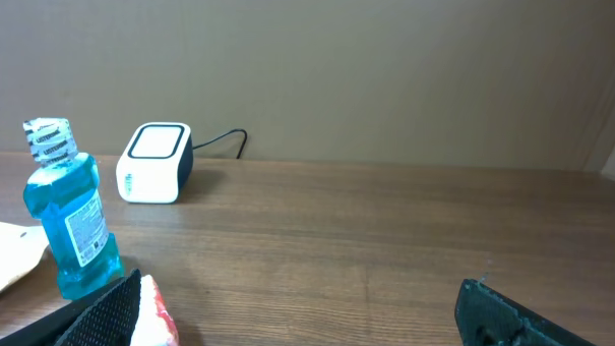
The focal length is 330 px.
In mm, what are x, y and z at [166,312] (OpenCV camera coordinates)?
(-110, 109, 251)

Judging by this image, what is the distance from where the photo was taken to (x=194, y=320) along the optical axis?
301mm

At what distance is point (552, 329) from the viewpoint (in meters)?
0.066

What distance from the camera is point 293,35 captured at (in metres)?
0.544

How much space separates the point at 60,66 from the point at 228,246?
479mm

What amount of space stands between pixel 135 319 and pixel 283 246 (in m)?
0.313

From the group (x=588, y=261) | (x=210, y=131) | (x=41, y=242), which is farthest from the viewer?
(x=210, y=131)

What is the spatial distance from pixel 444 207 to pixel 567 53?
1.098 ft

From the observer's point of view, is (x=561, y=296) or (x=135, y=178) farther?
(x=135, y=178)

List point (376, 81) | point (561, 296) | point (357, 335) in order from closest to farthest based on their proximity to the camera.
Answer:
point (357, 335), point (561, 296), point (376, 81)

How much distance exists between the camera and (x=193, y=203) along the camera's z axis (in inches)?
19.10

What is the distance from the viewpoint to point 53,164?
10.65 inches

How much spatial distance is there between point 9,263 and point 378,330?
377mm

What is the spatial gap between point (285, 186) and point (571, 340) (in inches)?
19.10

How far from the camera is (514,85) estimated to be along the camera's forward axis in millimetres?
572

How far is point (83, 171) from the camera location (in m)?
0.286

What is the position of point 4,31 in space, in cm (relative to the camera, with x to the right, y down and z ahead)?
(-52.2, -24.5, 54.8)

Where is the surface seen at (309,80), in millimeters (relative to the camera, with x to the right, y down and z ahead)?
(3, -161, 577)

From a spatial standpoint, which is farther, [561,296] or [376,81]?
[376,81]

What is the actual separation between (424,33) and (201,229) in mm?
459

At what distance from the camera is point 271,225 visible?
441mm

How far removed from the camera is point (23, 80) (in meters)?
0.585

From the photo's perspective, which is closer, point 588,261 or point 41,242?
point 41,242
